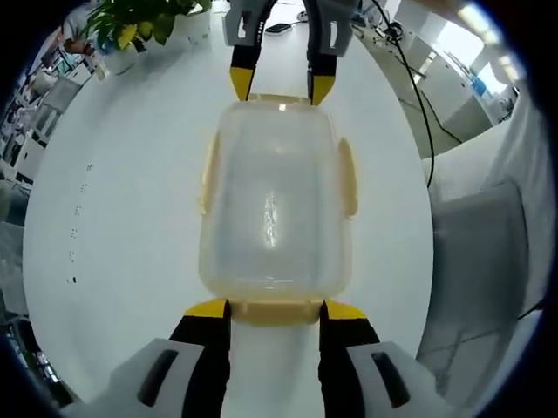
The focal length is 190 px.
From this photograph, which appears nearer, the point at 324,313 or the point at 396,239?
the point at 324,313

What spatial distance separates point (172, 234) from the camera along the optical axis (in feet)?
0.63

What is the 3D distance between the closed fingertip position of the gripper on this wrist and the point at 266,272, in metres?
0.04

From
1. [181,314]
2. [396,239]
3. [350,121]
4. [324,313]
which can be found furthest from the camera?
[350,121]

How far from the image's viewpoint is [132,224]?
19.0cm

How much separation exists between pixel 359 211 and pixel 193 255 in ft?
0.66

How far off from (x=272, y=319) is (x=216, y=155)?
173 mm

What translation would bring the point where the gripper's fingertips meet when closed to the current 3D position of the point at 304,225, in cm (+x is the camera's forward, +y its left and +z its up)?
(5.1, -2.9, 4.1)

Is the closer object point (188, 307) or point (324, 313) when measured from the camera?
point (324, 313)

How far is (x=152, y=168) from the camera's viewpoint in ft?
0.69

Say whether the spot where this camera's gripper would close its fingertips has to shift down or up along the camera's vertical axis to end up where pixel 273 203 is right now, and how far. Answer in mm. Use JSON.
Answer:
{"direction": "up", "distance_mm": 62}

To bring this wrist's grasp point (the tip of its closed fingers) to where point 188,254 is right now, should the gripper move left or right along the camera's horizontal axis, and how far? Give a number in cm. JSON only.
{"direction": "left", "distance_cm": 9.6}

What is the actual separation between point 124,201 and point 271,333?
0.26m

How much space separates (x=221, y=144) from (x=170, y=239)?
12.5 centimetres

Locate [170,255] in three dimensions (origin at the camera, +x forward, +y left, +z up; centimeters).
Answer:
(18.5, 12.3, -4.6)

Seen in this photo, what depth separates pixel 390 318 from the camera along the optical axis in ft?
0.59

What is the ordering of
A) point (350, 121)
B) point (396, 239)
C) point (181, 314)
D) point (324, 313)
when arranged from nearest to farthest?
point (324, 313)
point (181, 314)
point (396, 239)
point (350, 121)

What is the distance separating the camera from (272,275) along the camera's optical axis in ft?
0.53

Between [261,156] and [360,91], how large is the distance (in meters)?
0.26

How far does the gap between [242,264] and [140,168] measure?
0.21m

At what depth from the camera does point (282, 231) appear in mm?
173

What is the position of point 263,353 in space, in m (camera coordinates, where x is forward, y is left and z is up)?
(0.164, 0.015, -0.156)

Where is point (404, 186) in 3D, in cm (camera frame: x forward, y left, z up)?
(22.3, -19.0, 4.2)

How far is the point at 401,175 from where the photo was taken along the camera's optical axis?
0.745 ft

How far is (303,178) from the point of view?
0.615 feet

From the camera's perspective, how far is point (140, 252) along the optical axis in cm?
18.3

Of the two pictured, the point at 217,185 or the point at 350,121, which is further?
the point at 350,121
